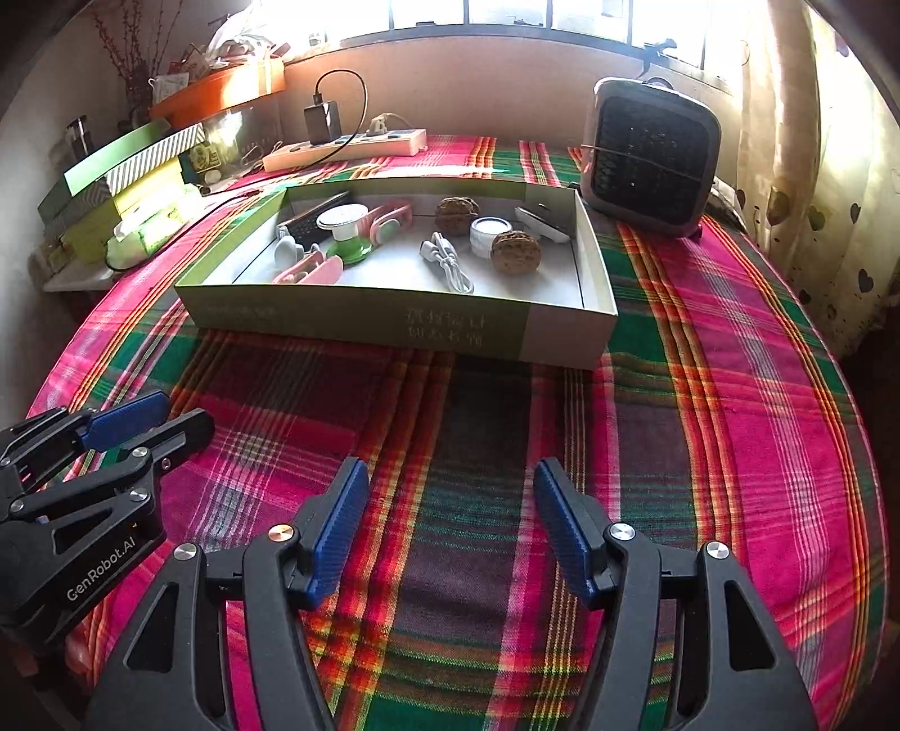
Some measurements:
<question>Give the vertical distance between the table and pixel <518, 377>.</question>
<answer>0.0 inches</answer>
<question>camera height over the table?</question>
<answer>4.8 inches</answer>
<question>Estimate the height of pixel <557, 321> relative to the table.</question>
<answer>1.1 inches</answer>
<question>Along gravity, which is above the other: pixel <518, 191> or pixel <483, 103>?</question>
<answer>Pixel <483, 103></answer>
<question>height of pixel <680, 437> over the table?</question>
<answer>0.0 inches</answer>
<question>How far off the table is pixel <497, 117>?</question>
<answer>1.1 inches</answer>
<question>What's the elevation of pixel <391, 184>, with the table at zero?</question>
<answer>1.2 inches</answer>
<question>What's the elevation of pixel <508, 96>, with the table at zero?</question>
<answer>2.8 inches</answer>
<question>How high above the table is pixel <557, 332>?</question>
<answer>0.9 inches</answer>
